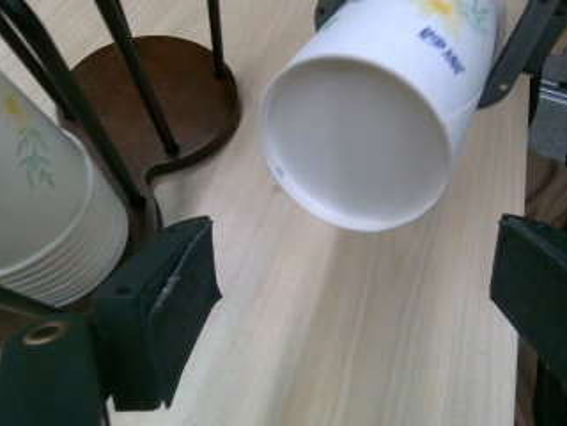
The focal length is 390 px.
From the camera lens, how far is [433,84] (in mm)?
84

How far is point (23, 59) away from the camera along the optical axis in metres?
0.196

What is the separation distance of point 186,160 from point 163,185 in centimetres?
1.9

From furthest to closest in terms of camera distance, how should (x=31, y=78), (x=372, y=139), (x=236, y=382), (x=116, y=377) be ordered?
(x=31, y=78) > (x=236, y=382) > (x=372, y=139) > (x=116, y=377)

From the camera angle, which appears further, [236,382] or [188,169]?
[188,169]

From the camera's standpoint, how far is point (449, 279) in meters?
0.207

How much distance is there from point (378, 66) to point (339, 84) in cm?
1.1

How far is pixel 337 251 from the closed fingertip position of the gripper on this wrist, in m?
0.103

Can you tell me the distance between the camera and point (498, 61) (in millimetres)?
123

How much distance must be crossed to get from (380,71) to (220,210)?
15.4cm

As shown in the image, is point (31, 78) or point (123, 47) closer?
point (123, 47)

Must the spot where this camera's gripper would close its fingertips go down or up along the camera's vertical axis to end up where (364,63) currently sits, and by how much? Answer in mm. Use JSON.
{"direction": "up", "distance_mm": 41}

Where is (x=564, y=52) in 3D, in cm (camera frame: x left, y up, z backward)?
(-100.4, 57.5, -128.2)

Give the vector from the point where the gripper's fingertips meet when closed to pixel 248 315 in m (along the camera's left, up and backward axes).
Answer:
(0.037, -0.044, -0.084)

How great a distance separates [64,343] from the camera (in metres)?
0.061

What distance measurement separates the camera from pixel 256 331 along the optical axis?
0.193 meters

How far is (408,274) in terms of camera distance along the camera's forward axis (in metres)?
0.208

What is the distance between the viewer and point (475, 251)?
215 millimetres

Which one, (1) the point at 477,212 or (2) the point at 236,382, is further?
(1) the point at 477,212

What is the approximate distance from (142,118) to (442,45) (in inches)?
7.55

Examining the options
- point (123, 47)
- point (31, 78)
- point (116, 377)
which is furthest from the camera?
point (31, 78)

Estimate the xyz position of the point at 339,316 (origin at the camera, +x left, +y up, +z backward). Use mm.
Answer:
(-29, -54, -197)

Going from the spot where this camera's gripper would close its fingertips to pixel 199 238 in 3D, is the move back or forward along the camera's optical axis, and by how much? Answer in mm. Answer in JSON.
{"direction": "back", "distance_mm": 22}

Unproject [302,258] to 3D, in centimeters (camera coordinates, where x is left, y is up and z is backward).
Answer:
(-1.1, -2.5, -21.1)

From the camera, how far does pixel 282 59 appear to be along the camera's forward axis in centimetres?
28.1

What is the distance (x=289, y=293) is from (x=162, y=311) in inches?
5.34

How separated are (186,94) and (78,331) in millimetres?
207
